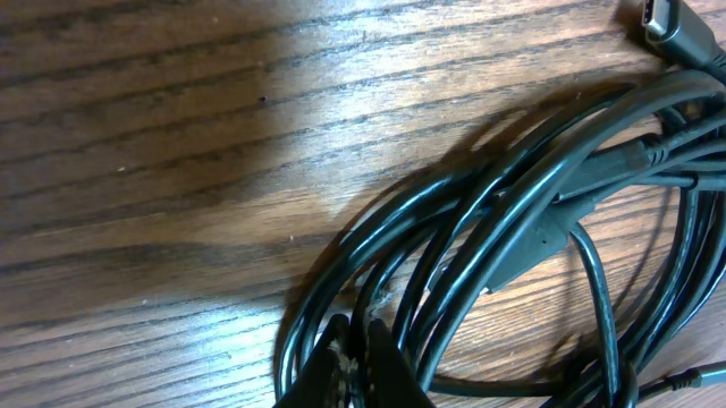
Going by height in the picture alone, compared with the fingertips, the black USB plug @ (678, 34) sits higher.
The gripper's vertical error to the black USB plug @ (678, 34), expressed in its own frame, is 70 millimeters up.
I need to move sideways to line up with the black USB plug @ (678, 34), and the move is 80 millimeters to the right.
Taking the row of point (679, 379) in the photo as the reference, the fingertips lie above it.
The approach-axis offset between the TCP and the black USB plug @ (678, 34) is 31 millimeters.
